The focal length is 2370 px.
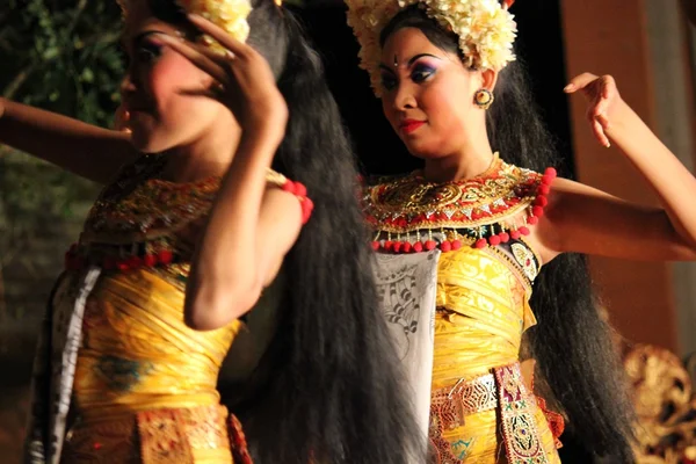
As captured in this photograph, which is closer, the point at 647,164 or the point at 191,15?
the point at 191,15

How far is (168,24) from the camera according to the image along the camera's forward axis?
3246mm

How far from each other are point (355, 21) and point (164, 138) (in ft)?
5.31

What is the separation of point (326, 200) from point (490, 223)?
3.60 feet

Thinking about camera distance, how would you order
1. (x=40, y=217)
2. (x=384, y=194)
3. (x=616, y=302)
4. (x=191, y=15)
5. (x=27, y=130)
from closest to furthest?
1. (x=191, y=15)
2. (x=27, y=130)
3. (x=384, y=194)
4. (x=616, y=302)
5. (x=40, y=217)

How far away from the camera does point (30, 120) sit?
13.0 feet

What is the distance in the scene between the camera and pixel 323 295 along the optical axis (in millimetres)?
3338

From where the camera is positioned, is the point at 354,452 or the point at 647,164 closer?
the point at 354,452

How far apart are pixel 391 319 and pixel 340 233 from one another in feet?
2.87

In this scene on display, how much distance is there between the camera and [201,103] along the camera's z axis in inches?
128

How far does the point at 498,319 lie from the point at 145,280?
133cm

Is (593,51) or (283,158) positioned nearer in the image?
(283,158)

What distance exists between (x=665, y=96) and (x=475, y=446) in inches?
94.6

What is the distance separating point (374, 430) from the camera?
3.32 m

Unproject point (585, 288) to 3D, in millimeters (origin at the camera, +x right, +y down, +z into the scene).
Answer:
(492, 117, 4910)

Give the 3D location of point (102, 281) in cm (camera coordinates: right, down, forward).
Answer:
(-33, 7, 321)

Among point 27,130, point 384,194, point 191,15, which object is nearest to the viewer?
point 191,15

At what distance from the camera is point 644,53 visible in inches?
251

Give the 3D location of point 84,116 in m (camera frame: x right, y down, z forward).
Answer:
(-0.83, -0.36, 7.41)

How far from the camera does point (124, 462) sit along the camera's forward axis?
3037 mm

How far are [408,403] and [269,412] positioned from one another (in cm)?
23

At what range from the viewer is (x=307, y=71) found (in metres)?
3.51

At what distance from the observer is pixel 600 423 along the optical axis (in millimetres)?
4883
